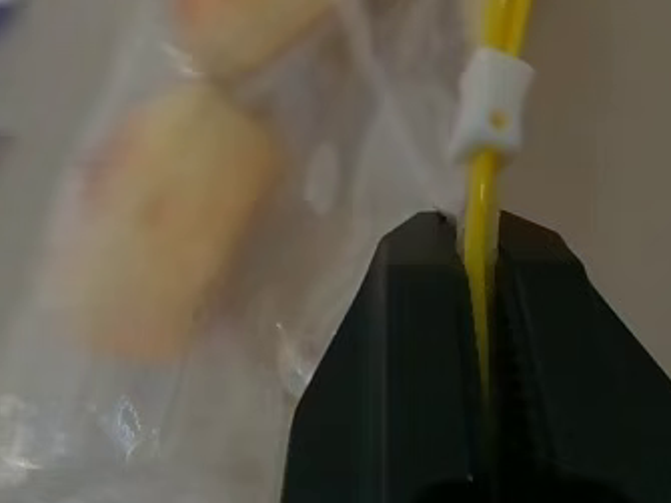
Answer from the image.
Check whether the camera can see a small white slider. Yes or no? yes
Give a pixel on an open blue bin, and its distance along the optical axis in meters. not in this picture
